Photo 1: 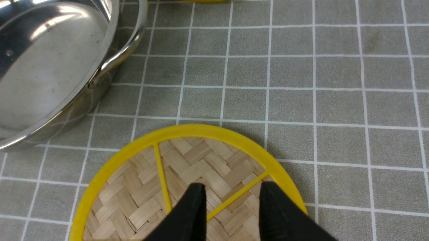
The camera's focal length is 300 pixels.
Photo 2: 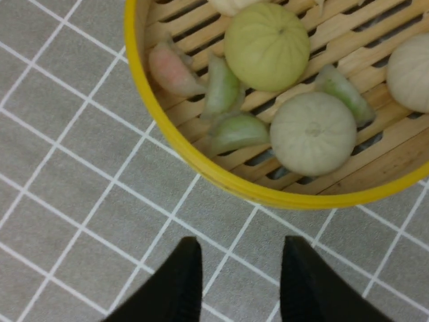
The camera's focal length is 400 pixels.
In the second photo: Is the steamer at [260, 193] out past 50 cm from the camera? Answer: nope
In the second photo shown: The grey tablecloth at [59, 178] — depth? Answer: approximately 28.8 cm
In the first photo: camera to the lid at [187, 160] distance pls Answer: approximately 29.6 cm
